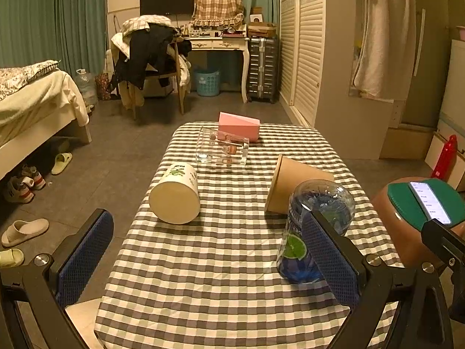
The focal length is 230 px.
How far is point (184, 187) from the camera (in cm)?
29.6
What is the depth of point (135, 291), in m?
0.216
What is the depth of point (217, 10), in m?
2.292
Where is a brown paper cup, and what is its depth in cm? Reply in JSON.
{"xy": [290, 173], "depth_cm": 29.5}
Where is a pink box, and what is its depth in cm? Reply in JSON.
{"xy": [239, 125], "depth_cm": 52.1}
